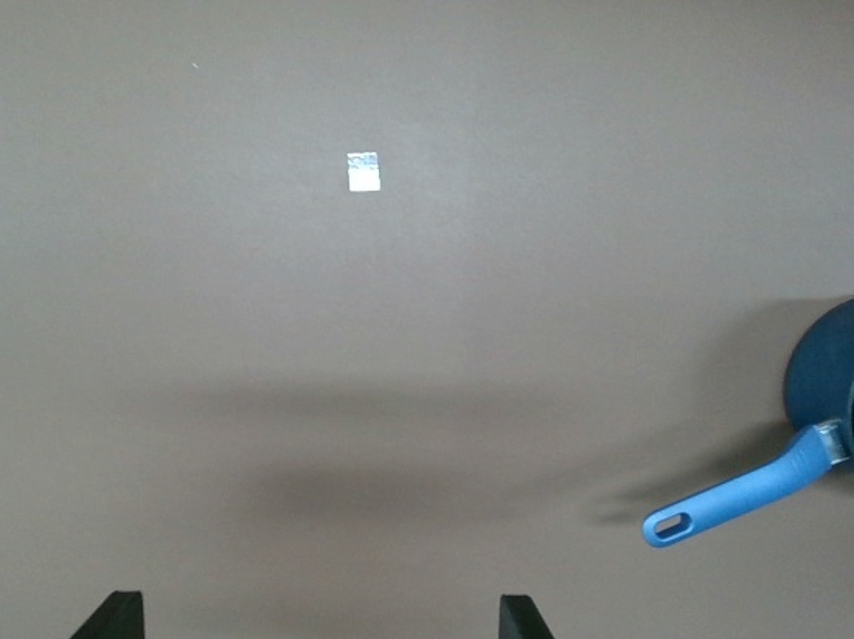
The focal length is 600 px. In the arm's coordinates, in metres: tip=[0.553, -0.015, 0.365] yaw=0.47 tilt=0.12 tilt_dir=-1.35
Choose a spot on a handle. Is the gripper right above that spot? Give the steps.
Handle: pixel (738, 506)
Going straight down, the gripper lands at: (362, 363)
Error right in the picture ~ 0.282 m
Error up in the picture ~ -0.095 m
Picture right, in the arm's axes = (cos(yaw), sin(yaw)) = (cos(0.47), sin(0.47)) = (0.892, 0.453)
Picture up, in the arm's axes = (-sin(yaw), cos(yaw)) = (-0.453, 0.892)
Move = error right * picture right + error up * picture up = 0.282 * (0.892, 0.453) + (-0.095) * (-0.453, 0.892) = (0.295, 0.043) m
Target = tip + move = (0.553, -0.015) + (0.295, 0.043) = (0.848, 0.028) m
Distance to move = sqrt(0.295**2 + 0.043**2) = 0.298 m
Lined up (within 0.02 m)? 0.298 >= 0.02, so no
